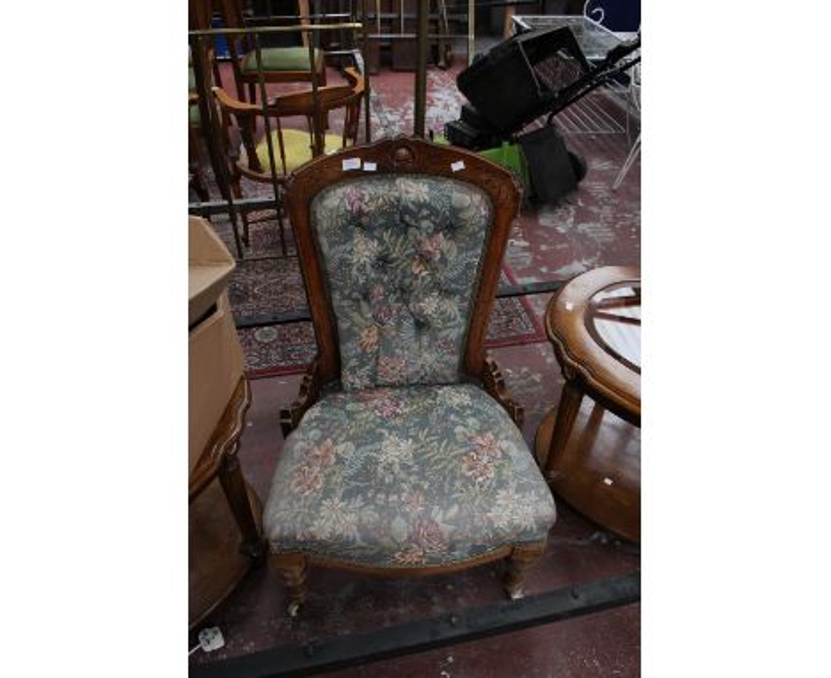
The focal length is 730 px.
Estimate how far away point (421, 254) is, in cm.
143.6
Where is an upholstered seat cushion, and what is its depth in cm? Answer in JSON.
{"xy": [405, 480], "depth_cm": 136.3}
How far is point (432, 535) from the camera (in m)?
1.31
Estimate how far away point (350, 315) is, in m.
1.49
